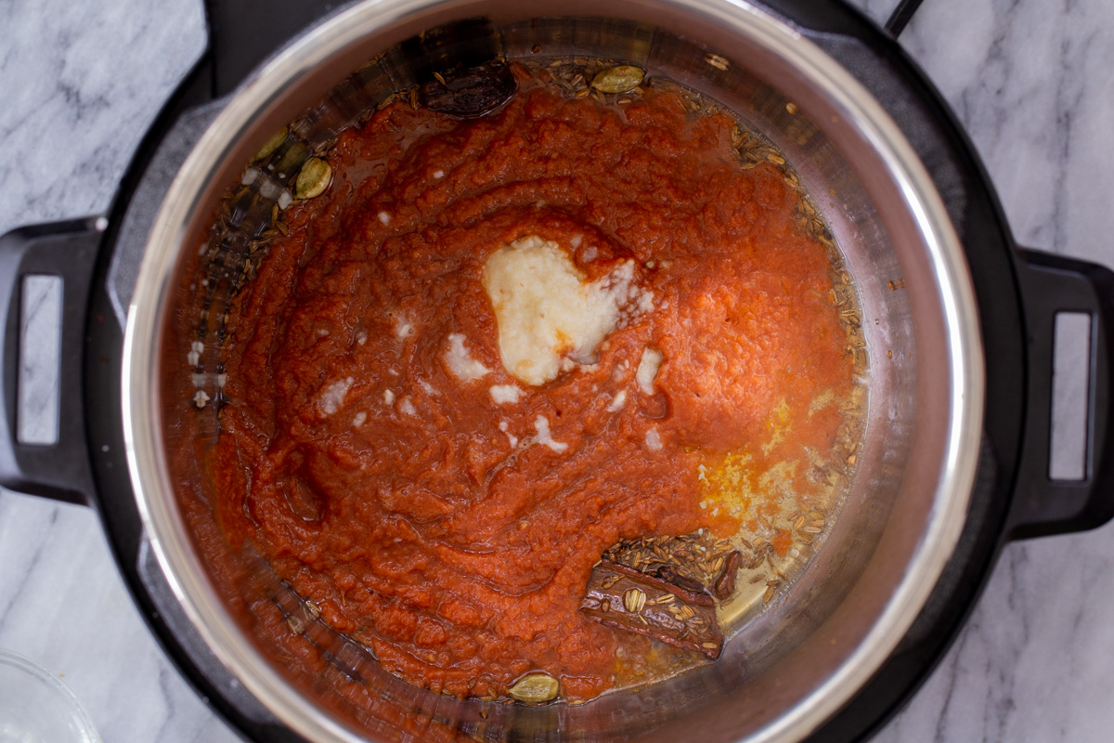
Prompt: For my lab report, what is the width of the whole spice at (652, 608)? Give it in m.
Response: 0.018 meters.

Prompt: Before I go further, how long is the whole spice at (652, 608)?
[A] 0.004 meters [B] 0.021 meters [C] 0.009 meters [D] 0.045 meters
Response: [D]

Prompt: Estimate how far from the lens the whole spice at (652, 608) is.
[A] 0.061 meters [B] 0.276 meters [C] 0.130 meters
Response: [B]

